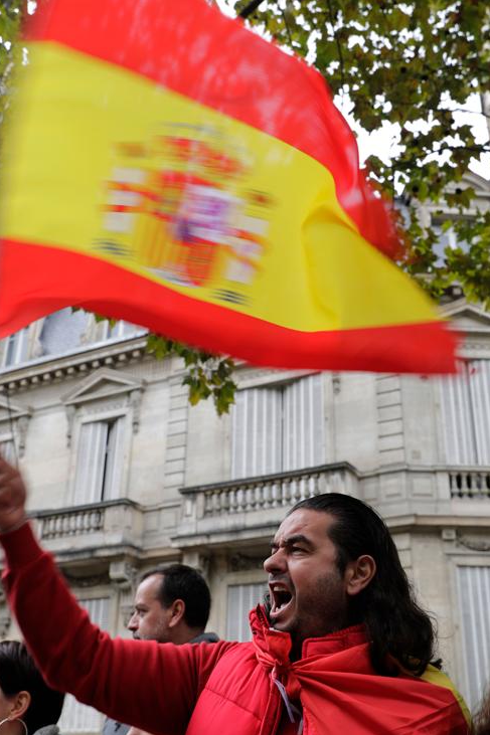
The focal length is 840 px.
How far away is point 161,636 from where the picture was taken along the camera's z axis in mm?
3572

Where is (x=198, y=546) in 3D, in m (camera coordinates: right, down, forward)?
(-0.81, 3.13, 14.63)

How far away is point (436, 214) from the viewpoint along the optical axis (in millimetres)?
7885

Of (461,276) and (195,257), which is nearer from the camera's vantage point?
(195,257)

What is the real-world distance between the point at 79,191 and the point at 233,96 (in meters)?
0.79

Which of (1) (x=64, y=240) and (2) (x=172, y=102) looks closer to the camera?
(1) (x=64, y=240)

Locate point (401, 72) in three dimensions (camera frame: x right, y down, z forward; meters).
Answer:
(1.26, -2.37, 6.77)

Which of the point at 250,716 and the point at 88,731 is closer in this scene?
the point at 250,716

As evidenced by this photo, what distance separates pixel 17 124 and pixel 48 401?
16.3 meters

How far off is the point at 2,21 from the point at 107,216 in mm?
4237

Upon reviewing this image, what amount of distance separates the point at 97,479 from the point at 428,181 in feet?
36.6

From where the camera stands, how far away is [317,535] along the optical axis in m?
2.20

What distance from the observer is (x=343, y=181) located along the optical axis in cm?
289

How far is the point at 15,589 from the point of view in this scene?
181cm

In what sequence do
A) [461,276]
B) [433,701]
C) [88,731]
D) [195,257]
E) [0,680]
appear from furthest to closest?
[88,731] → [461,276] → [0,680] → [195,257] → [433,701]

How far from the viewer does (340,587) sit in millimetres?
2142

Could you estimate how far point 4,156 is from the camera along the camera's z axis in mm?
2336

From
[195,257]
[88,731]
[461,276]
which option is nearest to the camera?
[195,257]

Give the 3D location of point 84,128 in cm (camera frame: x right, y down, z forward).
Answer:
(-45, -67, 234)

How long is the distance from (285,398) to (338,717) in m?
14.0

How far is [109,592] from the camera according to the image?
608 inches

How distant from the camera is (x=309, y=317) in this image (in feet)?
7.71

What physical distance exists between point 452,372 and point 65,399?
16095 mm
